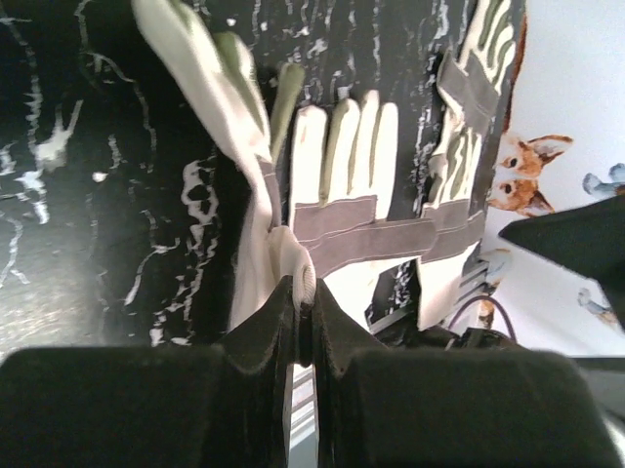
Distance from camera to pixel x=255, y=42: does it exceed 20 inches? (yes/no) No.
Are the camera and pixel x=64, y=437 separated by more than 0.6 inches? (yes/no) Yes.
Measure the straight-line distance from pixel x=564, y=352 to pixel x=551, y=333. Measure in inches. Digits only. 1.5
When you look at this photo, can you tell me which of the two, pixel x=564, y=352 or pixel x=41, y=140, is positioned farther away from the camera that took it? pixel x=564, y=352
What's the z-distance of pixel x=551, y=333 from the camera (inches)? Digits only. 27.1
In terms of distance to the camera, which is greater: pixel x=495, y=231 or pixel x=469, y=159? pixel x=495, y=231
